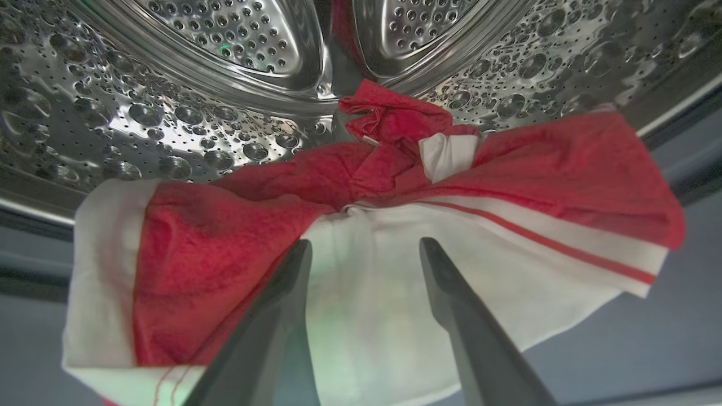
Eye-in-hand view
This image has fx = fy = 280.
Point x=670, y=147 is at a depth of 19.8 centimeters.
